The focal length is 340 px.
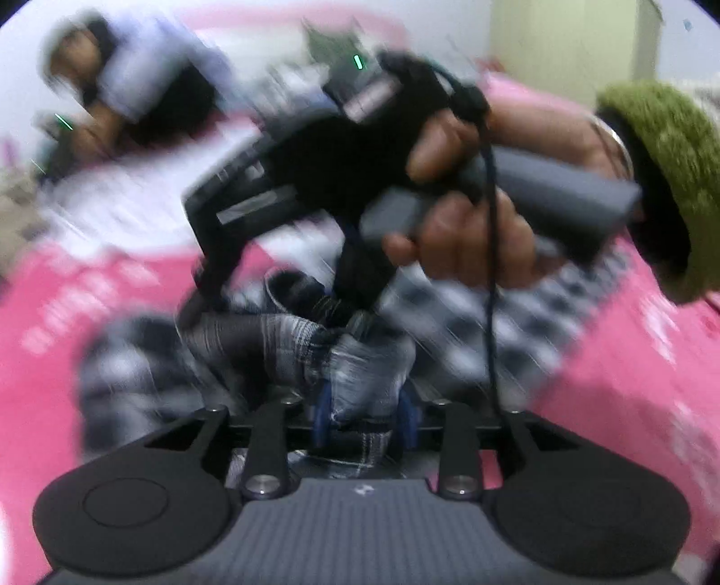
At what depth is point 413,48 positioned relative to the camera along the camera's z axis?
4.816ft

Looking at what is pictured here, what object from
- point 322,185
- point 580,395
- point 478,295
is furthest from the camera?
point 478,295

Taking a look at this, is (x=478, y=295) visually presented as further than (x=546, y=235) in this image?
Yes

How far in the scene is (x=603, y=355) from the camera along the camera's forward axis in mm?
311

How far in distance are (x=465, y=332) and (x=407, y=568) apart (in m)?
0.297

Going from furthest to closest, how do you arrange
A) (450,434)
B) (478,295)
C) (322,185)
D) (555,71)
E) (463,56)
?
(463,56) > (555,71) > (478,295) > (322,185) > (450,434)

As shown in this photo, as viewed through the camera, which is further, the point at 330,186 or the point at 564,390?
the point at 564,390

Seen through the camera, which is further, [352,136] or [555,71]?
[555,71]

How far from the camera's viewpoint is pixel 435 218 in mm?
145

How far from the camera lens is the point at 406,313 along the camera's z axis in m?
0.330

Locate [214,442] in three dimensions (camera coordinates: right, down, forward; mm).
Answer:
(-37, 35, 75)

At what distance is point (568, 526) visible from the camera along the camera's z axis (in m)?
0.041

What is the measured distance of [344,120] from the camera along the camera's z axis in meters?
0.144

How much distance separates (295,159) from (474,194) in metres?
0.084

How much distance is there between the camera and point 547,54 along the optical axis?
124.7 centimetres

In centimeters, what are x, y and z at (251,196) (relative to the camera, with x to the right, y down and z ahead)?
(-5.2, -5.0, 14.8)

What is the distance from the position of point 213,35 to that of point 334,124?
1.583m

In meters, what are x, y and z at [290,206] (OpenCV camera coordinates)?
(-0.034, -0.047, 0.157)

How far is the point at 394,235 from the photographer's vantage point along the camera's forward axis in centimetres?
15.5

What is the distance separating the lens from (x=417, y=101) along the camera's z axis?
5.83 inches

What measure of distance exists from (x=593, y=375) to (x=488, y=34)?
225.4 centimetres

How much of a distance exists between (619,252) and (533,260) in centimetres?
58.5

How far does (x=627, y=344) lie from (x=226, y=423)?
44.6 cm
